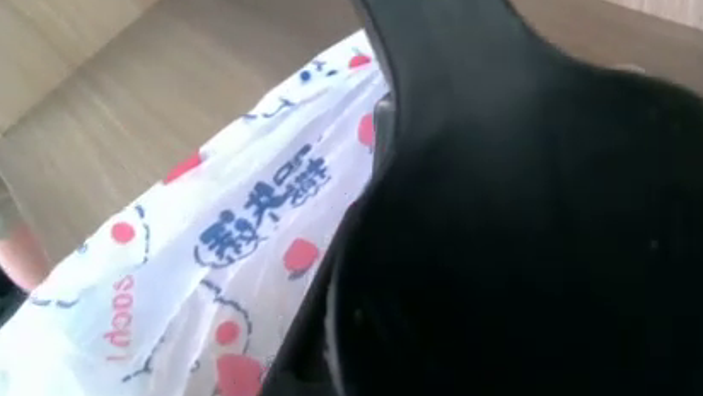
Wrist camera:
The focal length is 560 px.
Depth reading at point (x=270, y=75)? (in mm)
574 mm

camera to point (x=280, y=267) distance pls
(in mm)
409 mm

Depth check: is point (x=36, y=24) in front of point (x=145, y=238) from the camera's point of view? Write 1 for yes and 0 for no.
0

